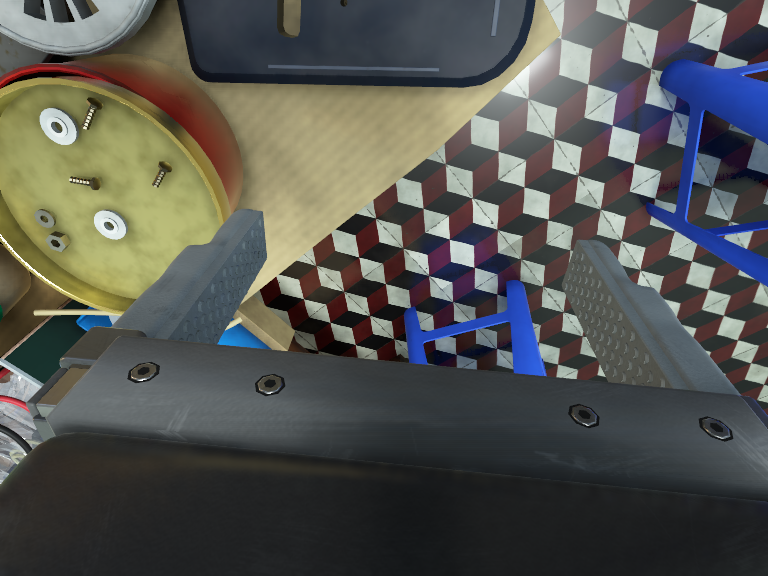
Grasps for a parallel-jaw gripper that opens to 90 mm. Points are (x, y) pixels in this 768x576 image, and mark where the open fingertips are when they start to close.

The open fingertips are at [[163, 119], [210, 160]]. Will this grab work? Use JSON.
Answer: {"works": false, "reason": "misses"}

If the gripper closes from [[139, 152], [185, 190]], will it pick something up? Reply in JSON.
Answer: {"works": true}

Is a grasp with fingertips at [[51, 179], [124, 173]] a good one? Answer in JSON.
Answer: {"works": true}

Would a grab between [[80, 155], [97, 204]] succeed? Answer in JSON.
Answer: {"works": true}

